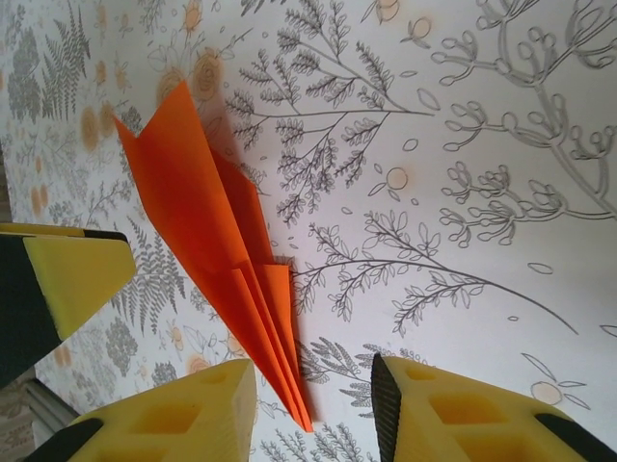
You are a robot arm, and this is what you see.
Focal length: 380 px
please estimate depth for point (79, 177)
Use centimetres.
roughly 37 centimetres

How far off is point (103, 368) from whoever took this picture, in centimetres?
roughly 39 centimetres

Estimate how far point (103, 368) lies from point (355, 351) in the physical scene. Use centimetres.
roughly 34 centimetres

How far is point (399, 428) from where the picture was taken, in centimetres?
roughly 7 centimetres

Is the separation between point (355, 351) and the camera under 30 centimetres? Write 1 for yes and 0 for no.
1

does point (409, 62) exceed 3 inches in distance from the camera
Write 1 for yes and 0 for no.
1

